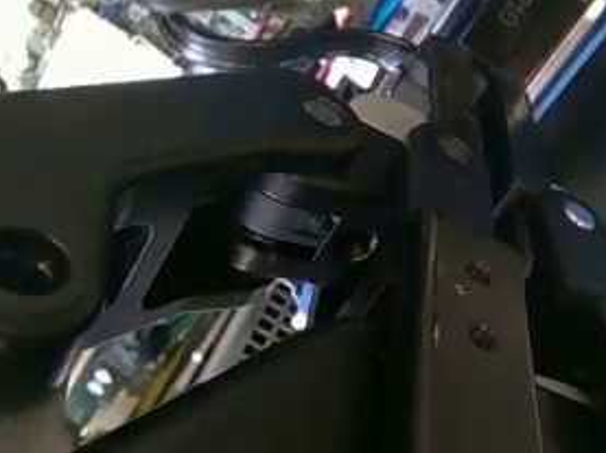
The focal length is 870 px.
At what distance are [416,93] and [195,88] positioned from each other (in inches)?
1.84

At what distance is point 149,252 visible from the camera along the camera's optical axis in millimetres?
99

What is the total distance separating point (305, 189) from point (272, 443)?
1.50 inches

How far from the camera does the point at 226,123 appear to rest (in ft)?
0.336

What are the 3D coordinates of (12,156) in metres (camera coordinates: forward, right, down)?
(0.085, -0.027, -0.007)

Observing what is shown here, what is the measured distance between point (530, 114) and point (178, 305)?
0.071 meters

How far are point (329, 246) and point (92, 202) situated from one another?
37 mm

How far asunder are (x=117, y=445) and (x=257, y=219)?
0.138 feet

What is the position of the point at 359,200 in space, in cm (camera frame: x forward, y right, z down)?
(10.9, 0.7, -0.3)

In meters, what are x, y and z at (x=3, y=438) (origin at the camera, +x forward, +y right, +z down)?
(0.075, -0.023, 0.017)

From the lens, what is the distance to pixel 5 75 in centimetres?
35.6

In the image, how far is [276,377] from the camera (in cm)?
8.1

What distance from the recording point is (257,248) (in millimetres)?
110

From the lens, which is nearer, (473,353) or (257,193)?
(473,353)

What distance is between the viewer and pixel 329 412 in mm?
80

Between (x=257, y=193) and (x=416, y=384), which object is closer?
(x=416, y=384)

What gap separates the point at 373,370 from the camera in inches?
3.40

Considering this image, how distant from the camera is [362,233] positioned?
4.42 inches

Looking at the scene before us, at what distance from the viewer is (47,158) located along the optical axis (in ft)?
0.282
